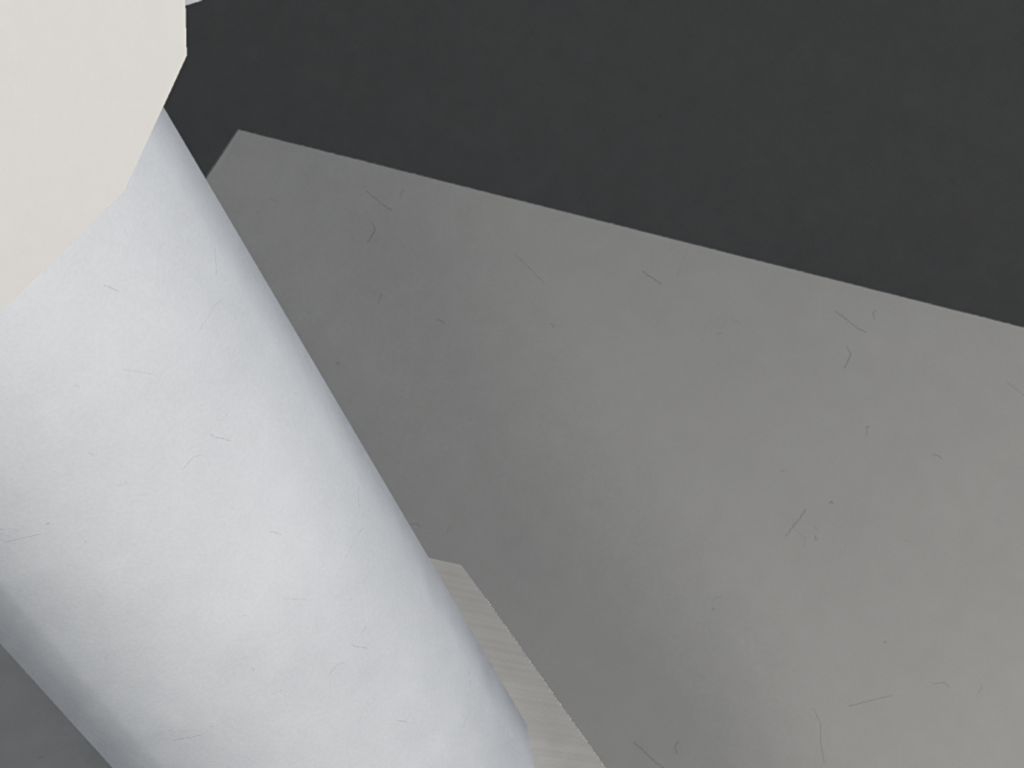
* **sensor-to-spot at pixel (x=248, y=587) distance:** 50.0 centimeters.
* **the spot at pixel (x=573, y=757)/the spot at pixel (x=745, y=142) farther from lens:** The spot at pixel (x=745, y=142).
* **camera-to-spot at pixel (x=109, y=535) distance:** 47.1 centimeters.
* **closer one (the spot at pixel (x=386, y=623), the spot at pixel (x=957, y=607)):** The spot at pixel (x=386, y=623).
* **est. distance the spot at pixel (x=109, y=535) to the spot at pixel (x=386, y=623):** 9.1 centimeters.
